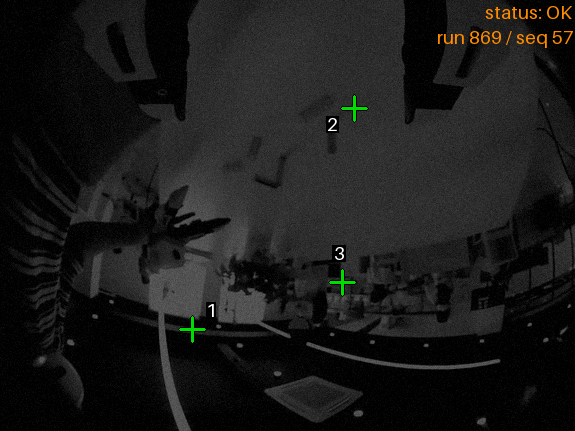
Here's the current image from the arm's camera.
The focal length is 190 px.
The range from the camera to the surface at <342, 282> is 4.53 m.
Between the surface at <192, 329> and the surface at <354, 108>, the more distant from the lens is the surface at <192, 329>.
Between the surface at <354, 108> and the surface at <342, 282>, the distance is 4.95 m.
